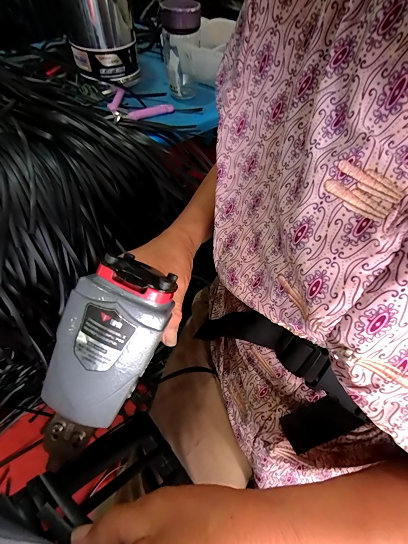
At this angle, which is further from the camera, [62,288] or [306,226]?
[62,288]

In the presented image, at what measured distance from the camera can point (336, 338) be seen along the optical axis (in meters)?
0.15

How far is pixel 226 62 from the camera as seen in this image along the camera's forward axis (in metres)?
0.23

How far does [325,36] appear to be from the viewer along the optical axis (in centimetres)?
16.1

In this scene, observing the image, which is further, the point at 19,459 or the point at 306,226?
the point at 19,459

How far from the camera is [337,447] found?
0.23 metres

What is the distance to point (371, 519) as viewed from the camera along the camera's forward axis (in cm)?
16.8

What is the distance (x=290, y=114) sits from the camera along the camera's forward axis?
18.0 cm

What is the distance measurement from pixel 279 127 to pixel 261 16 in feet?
0.24

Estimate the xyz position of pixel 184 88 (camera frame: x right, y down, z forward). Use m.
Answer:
(-0.046, -0.444, 0.638)

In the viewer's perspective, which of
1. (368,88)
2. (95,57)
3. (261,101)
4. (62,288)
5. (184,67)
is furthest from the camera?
(184,67)

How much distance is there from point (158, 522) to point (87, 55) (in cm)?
78.8

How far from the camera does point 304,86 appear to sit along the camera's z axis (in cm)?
17.2

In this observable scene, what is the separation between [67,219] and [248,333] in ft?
1.24

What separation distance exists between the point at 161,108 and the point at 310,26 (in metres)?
0.48

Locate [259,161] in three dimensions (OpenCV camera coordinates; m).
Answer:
(0.047, -0.093, 0.221)

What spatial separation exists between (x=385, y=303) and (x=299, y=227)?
62 millimetres

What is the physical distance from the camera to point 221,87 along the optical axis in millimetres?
228

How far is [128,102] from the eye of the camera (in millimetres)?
596

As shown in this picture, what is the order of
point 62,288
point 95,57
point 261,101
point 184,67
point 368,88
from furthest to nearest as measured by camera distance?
1. point 184,67
2. point 95,57
3. point 62,288
4. point 261,101
5. point 368,88

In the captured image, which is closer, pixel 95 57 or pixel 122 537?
pixel 122 537

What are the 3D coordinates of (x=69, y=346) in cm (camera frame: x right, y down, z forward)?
(-8.3, 4.6, 16.1)

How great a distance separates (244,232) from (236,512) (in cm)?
19.6
